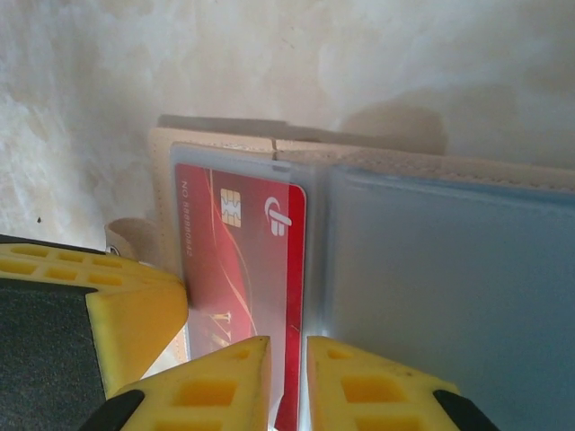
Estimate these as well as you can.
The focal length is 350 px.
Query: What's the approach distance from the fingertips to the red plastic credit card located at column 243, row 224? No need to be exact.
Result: About 0.03 m
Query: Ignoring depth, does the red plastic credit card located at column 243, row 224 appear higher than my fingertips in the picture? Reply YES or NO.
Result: YES
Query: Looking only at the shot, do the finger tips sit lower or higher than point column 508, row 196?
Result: Lower
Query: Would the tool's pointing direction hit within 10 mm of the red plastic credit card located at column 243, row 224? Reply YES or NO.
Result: NO
